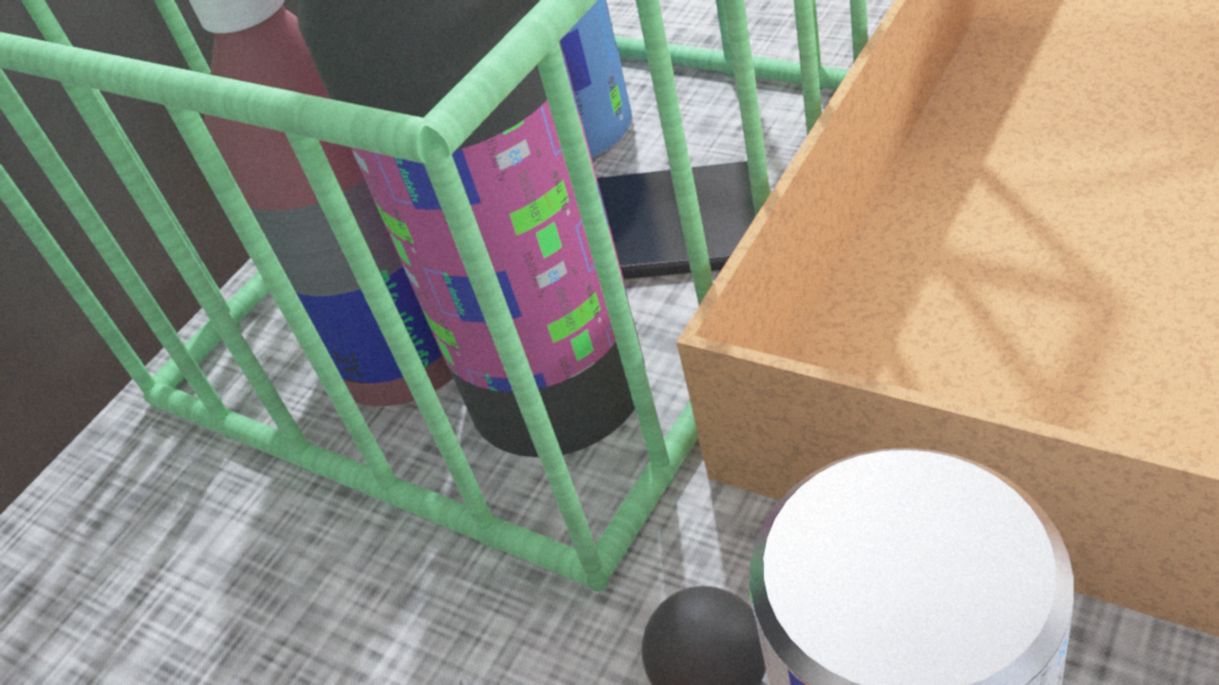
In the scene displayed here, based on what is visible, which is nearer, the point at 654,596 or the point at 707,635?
the point at 707,635

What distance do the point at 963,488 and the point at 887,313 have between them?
0.198 metres

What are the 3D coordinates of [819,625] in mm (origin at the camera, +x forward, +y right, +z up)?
(268, 48, -65)

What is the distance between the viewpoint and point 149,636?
442 millimetres

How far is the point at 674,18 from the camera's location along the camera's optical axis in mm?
670

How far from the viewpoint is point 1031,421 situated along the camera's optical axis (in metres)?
0.338

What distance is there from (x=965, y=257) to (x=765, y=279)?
108 millimetres

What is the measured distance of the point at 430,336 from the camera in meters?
0.485

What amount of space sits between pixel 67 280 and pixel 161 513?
102mm

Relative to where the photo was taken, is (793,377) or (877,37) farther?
(877,37)

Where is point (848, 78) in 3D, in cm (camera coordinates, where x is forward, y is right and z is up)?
(47.0, 9.5, 10.6)

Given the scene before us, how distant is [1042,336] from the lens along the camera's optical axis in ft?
1.483

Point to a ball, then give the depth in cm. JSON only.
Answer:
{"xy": [703, 640], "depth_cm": 35.2}

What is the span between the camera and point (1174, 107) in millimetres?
528

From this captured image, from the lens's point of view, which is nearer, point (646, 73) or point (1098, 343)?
point (1098, 343)

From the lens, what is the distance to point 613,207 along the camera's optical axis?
550 millimetres

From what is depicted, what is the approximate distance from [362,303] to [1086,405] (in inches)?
10.77

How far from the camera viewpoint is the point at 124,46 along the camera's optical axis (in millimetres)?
600
